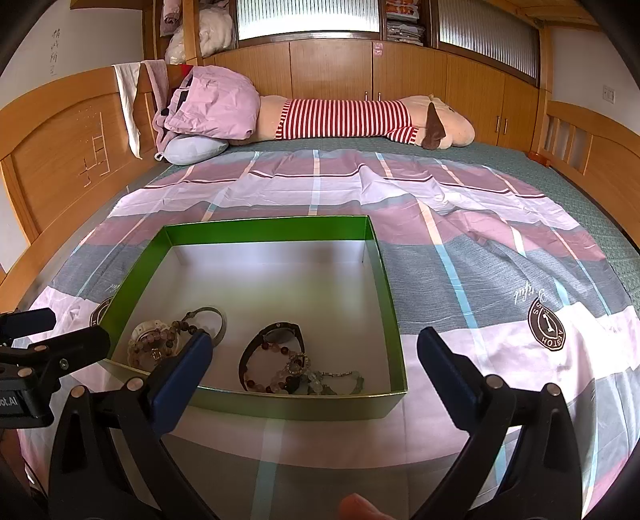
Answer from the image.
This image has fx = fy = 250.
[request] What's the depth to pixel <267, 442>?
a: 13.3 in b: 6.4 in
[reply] b
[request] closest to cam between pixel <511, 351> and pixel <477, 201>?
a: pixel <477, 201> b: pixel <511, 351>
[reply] b
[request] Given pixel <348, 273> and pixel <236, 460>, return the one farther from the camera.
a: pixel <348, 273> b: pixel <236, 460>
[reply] a
